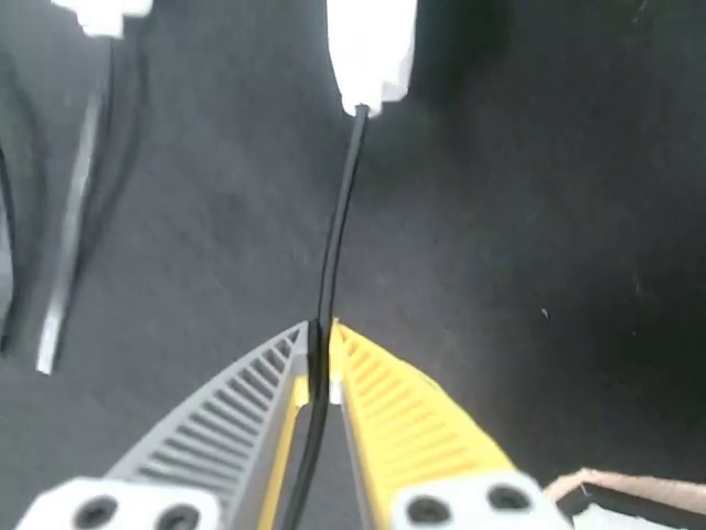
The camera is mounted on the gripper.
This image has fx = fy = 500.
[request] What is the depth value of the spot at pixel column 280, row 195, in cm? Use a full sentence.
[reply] In camera coordinates, the spot at pixel column 280, row 195 has a depth of 17.0 centimeters.
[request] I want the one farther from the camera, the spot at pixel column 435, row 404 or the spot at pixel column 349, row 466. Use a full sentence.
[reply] Given the spot at pixel column 435, row 404 and the spot at pixel column 349, row 466, the farther one from the lens is the spot at pixel column 349, row 466.
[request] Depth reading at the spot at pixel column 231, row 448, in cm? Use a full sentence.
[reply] The estimated depth of the spot at pixel column 231, row 448 from the camera is 8.6 centimeters.
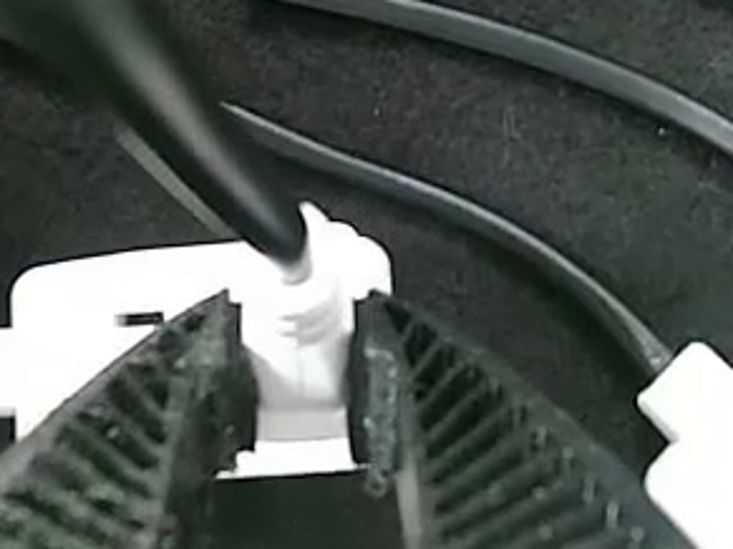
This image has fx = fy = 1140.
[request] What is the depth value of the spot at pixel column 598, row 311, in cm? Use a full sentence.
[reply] In camera coordinates, the spot at pixel column 598, row 311 has a depth of 15.6 centimeters.
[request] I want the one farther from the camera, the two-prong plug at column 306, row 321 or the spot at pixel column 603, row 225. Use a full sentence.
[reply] Given the two-prong plug at column 306, row 321 and the spot at pixel column 603, row 225, the farther one from the lens is the spot at pixel column 603, row 225.
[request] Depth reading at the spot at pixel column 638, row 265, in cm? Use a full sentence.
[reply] The estimated depth of the spot at pixel column 638, row 265 from the camera is 15.9 centimeters.
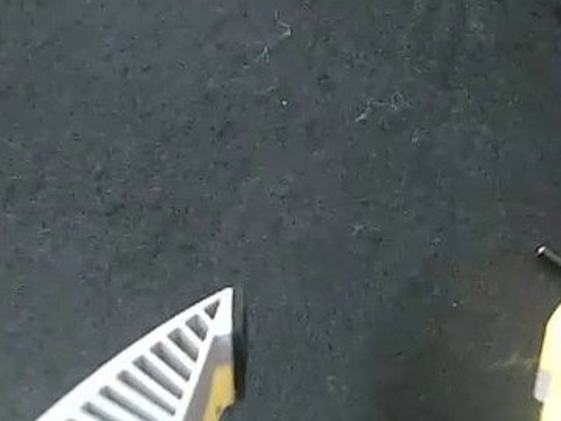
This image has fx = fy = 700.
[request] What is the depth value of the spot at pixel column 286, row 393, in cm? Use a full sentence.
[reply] In camera coordinates, the spot at pixel column 286, row 393 has a depth of 18.4 centimeters.
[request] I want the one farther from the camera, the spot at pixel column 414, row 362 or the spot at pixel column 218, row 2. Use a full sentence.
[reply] Given the spot at pixel column 414, row 362 and the spot at pixel column 218, row 2, the farther one from the lens is the spot at pixel column 218, row 2.
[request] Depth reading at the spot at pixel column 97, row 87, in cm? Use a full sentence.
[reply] The estimated depth of the spot at pixel column 97, row 87 from the camera is 21.0 centimeters.
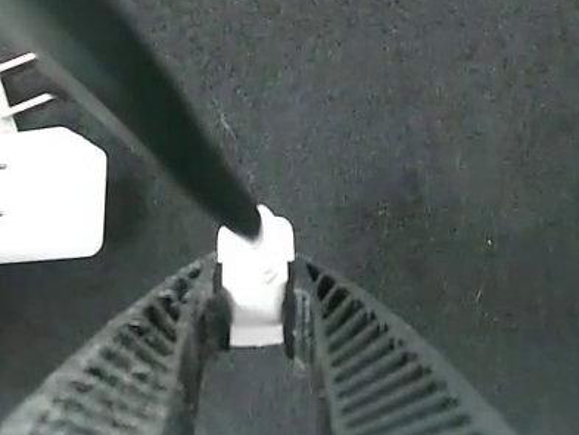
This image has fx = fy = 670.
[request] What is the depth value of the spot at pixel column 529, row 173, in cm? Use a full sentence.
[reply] In camera coordinates, the spot at pixel column 529, row 173 has a depth of 19.0 centimeters.
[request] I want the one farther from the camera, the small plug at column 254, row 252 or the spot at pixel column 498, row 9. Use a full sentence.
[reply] Given the small plug at column 254, row 252 and the spot at pixel column 498, row 9, the farther one from the lens is the spot at pixel column 498, row 9.
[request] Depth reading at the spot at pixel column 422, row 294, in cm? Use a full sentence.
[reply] The estimated depth of the spot at pixel column 422, row 294 from the camera is 18.3 centimeters.
